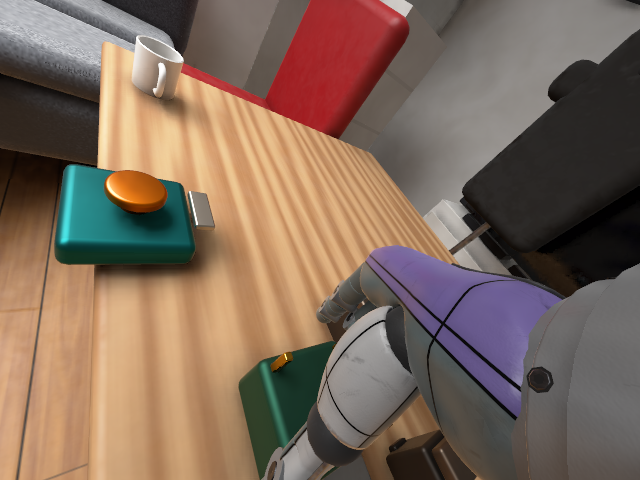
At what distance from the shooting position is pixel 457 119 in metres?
2.168

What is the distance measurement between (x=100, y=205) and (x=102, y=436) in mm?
207

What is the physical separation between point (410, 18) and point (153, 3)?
47.37 inches

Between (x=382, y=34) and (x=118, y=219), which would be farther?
(x=382, y=34)

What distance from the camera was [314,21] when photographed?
1.085 m

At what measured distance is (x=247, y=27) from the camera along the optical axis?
5.407ft

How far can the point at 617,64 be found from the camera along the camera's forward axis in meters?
0.838

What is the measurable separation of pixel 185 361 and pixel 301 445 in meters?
0.202

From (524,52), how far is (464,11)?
0.679 metres

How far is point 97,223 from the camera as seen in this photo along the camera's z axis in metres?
0.263

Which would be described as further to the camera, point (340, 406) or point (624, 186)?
point (624, 186)

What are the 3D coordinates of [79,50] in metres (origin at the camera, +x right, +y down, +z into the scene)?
(-0.766, -0.604, 0.860)

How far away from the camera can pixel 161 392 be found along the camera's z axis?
0.234 m

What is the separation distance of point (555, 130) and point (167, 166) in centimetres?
121.0

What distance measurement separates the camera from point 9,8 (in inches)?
31.68

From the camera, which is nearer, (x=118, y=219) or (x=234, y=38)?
(x=118, y=219)

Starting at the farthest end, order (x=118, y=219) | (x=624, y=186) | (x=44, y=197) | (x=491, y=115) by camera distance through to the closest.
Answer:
(x=491, y=115), (x=44, y=197), (x=624, y=186), (x=118, y=219)

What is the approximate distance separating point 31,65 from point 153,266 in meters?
0.945

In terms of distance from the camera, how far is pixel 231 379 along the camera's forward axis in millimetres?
271

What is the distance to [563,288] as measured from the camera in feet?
3.597

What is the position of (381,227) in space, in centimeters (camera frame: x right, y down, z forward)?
(16.2, -3.3, 71.1)

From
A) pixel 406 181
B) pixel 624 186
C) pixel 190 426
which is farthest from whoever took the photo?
pixel 406 181

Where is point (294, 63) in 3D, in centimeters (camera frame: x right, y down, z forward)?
(-11.1, -76.9, 117.7)
